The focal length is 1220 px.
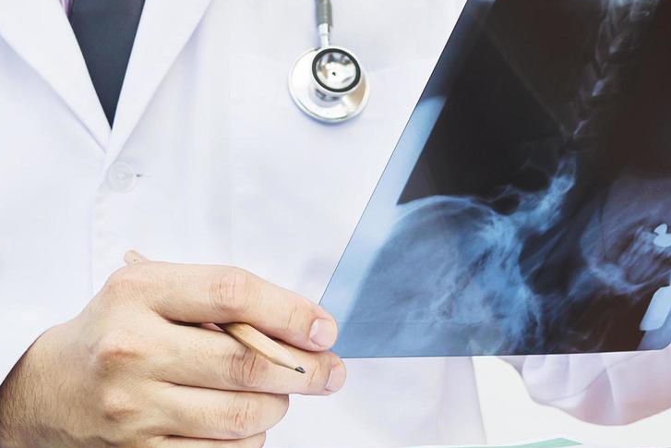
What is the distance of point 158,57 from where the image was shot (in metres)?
1.00

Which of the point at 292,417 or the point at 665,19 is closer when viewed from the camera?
the point at 665,19

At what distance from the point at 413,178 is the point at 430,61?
21.0 inches

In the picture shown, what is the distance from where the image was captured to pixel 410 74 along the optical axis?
111 cm

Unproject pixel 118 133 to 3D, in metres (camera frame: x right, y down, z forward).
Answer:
(-0.17, -0.07, 0.97)

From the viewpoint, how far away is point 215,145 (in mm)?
1048

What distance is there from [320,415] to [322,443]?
2 cm

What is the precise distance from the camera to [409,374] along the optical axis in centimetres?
107

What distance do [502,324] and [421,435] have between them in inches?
15.8

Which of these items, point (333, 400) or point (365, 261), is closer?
point (365, 261)

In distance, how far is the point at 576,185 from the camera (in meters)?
0.68

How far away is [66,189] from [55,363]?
0.33 metres

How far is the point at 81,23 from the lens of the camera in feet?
3.39

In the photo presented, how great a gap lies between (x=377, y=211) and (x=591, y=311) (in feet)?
0.59

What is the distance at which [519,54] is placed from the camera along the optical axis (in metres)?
0.63

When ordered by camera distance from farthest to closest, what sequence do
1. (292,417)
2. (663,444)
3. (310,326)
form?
(663,444)
(292,417)
(310,326)

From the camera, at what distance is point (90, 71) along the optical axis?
1018 millimetres

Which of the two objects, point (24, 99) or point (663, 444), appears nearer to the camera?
point (24, 99)

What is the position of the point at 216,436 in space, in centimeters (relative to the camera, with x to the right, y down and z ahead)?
(-6, 11, 65)

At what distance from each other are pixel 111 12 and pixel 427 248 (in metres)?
0.49

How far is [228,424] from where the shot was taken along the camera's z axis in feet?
2.11

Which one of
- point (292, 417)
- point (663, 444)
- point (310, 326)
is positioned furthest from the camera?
point (663, 444)

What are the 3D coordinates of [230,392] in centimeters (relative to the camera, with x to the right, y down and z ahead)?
(-6, 9, 65)
